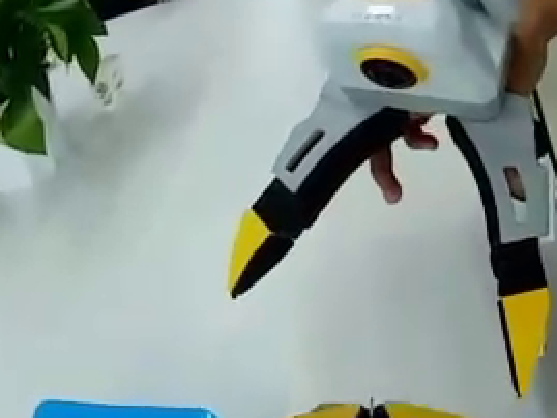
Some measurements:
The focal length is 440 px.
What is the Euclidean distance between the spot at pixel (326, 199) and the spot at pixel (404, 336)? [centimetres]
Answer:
10.7
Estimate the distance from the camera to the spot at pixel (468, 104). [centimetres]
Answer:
16.2
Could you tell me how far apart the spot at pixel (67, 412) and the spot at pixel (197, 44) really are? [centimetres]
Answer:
82.9
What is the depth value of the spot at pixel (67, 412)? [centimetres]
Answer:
21.6
